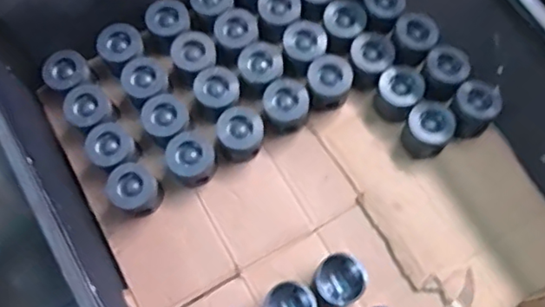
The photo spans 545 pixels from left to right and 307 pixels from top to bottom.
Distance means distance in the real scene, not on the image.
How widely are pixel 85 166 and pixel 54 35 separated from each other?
254 millimetres

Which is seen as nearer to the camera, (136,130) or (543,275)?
(543,275)

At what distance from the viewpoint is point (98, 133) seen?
1.06 m

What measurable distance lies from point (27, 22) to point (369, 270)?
75.4 cm

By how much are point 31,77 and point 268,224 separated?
0.55 metres

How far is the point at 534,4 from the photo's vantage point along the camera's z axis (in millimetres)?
873

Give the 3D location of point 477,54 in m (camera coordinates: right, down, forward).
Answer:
(0.378, -0.183, 1.067)

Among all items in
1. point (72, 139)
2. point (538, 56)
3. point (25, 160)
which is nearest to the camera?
point (25, 160)

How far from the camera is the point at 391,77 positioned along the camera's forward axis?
1.09m

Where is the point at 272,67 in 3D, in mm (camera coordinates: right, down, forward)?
(1, -165, 1109)

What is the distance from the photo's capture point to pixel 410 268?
1.03 metres

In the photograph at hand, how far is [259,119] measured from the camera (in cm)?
109.5

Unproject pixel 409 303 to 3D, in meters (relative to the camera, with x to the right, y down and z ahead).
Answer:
(0.241, 0.264, 1.020)

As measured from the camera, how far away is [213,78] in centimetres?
109.1

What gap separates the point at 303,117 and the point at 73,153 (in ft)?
1.47

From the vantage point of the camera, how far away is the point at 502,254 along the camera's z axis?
3.448ft

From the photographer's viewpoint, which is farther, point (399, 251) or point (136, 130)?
point (136, 130)

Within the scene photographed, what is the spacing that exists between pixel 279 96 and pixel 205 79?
144 mm

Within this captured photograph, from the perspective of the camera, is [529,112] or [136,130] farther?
[136,130]

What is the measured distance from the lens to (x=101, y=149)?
1.06 m

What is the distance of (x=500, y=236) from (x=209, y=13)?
704 millimetres

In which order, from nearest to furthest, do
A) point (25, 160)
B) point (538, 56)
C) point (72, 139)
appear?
point (25, 160), point (538, 56), point (72, 139)

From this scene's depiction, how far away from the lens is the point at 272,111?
3.544 ft
